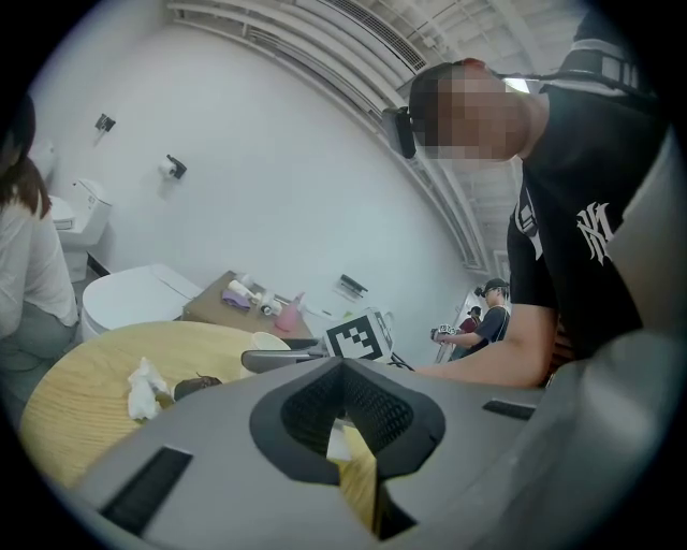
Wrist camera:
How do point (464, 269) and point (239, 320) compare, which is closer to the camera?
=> Point (239, 320).
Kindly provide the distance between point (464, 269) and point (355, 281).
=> Roughly 232 cm.
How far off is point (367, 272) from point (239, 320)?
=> Roughly 117 cm.
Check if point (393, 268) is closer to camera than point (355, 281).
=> No.
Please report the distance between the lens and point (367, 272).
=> Roughly 150 cm.
